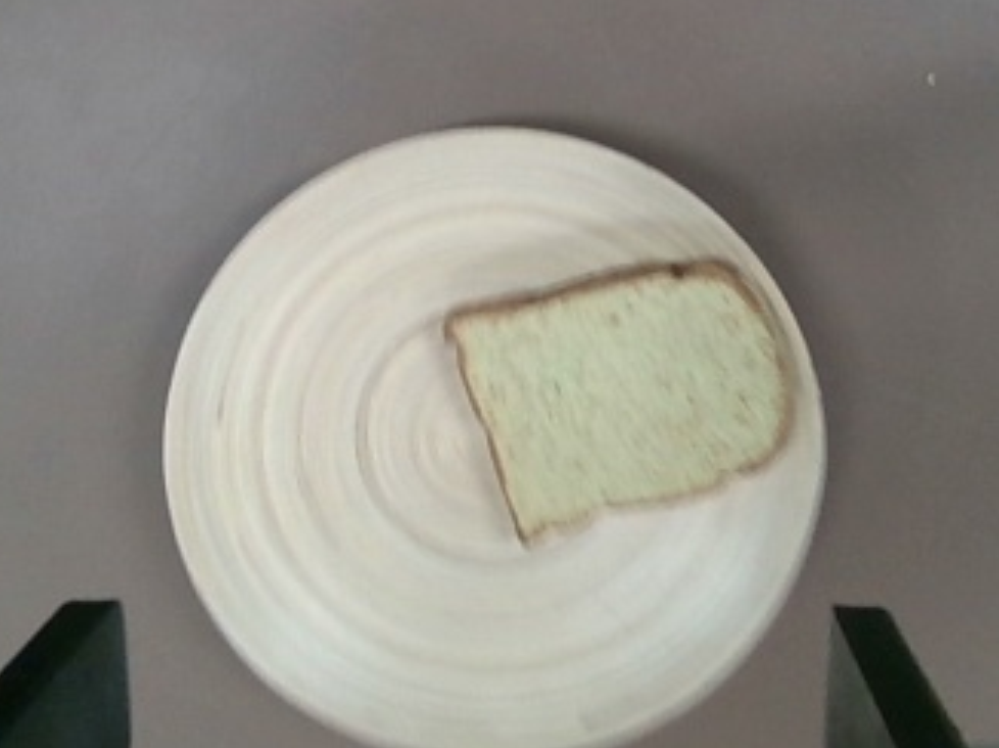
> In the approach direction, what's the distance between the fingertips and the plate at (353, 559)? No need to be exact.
39 cm.
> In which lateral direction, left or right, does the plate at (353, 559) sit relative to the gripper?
Left.
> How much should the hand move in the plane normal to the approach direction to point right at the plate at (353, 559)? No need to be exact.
Left: 9 cm, down: 13 cm.
